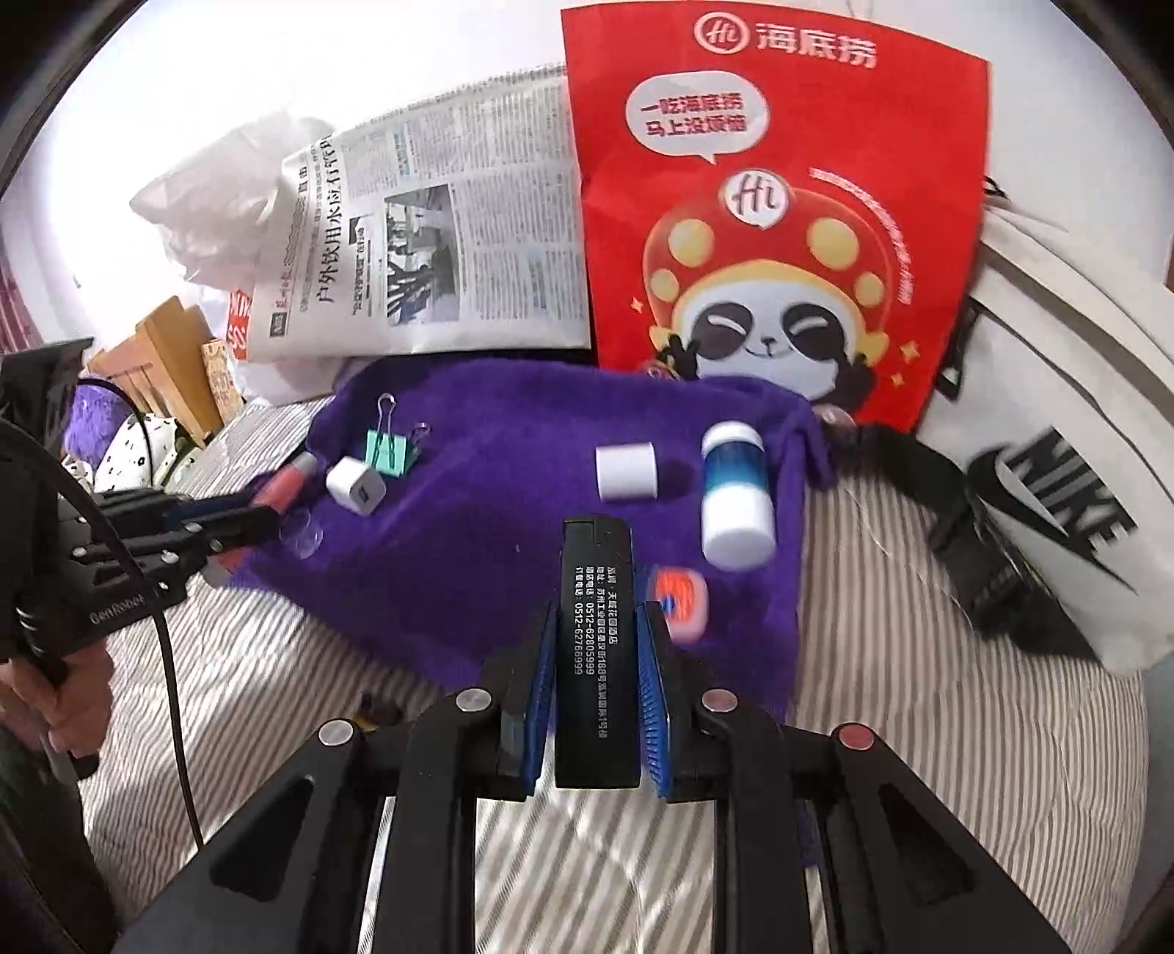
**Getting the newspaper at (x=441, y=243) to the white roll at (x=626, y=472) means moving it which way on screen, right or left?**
Right

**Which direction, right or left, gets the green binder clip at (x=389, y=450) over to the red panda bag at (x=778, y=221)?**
Right

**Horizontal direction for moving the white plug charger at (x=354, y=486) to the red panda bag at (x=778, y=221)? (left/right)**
Right

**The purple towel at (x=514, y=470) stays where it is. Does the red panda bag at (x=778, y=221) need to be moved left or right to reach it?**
Left

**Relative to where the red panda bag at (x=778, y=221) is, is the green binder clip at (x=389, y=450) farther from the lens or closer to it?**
Farther

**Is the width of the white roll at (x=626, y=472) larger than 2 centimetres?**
Yep

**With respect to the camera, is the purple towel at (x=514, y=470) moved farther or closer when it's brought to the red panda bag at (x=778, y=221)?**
Closer

